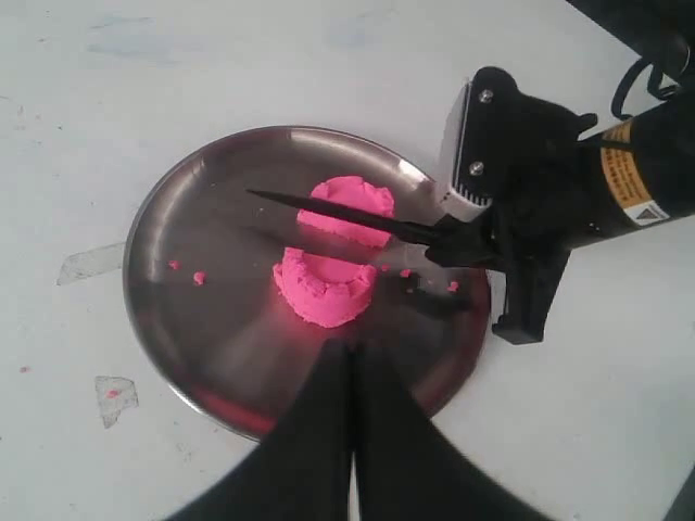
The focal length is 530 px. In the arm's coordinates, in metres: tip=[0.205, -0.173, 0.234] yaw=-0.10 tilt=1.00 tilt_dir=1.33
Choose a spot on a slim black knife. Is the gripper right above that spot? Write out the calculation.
Slim black knife: pixel (348, 215)
Where the gripper would land: below the picture
Offset right in the picture ≈ 0.031 m
Offset up in the picture ≈ 0.167 m
Picture right, in the arm's axes = (cos(yaw), sin(yaw)) = (cos(-0.10), sin(-0.10)) = (0.995, -0.100)
Picture up, in the arm's axes = (-sin(yaw), cos(yaw)) = (0.100, 0.995)
Move = offset right * picture right + offset up * picture up = 0.031 * (0.995, -0.100) + 0.167 * (0.100, 0.995) = (0.048, 0.163) m
Goal = tip + move = (0.205, -0.173) + (0.048, 0.163) = (0.253, -0.010) m
Length of the move = sqrt(0.048^2 + 0.163^2) = 0.170 m
Lined up (within 0.02 m)? 0.170 >= 0.02, so no
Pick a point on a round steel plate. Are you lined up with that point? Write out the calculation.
Round steel plate: pixel (207, 347)
Where the gripper would land: below the picture
Offset right in the picture ≈ -0.044 m
Offset up in the picture ≈ 0.100 m
Picture right, in the arm's axes = (cos(yaw), sin(yaw)) = (cos(-0.10), sin(-0.10)) = (0.995, -0.100)
Picture up, in the arm's axes = (-sin(yaw), cos(yaw)) = (0.100, 0.995)
Move = offset right * picture right + offset up * picture up = -0.044 * (0.995, -0.100) + 0.100 * (0.100, 0.995) = (-0.034, 0.104) m
Goal = tip + move = (0.205, -0.173) + (-0.034, 0.104) = (0.171, -0.069) m
Length of the move = sqrt((-0.034)^2 + 0.104^2) = 0.109 m
Lined up (within 0.02 m)? 0.109 >= 0.02, so no
